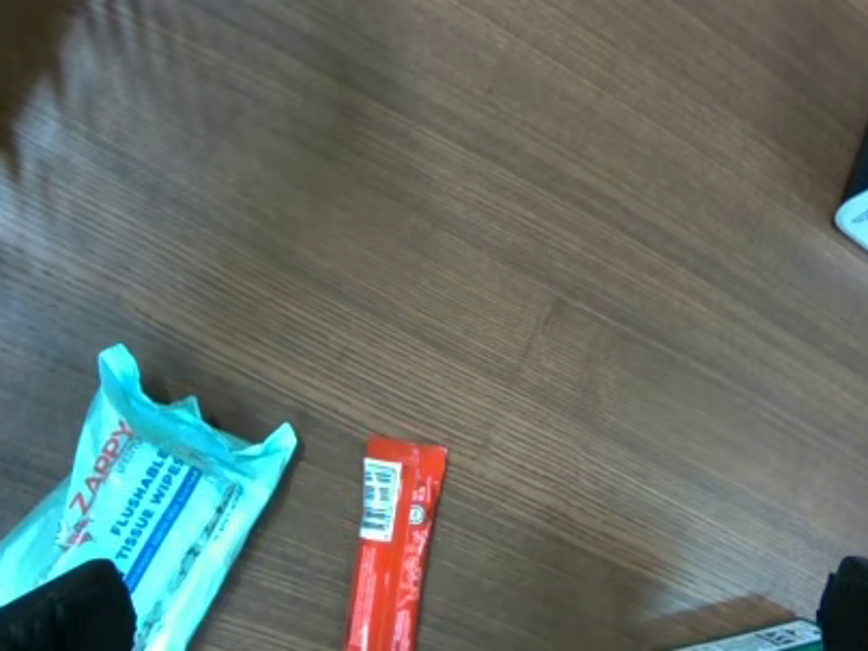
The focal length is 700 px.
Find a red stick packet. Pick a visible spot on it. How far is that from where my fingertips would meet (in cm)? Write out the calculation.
Where the fingertips would meet: pixel (474, 598), depth ≈ 9.5 cm
Red stick packet: pixel (404, 467), depth ≈ 29.6 cm
Forward = object depth - fingertip depth = 29.6 - 9.5 = 20.1 cm
Right of the fingertips ≈ -3.1 cm
Down from the fingertips ≈ 1.5 cm
Distance = √(forward² + right² + down²) = √(20.1² + (-3.1)² + 1.5²) = 20.4 cm
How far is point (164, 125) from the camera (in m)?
0.28
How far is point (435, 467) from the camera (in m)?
0.30
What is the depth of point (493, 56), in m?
0.34
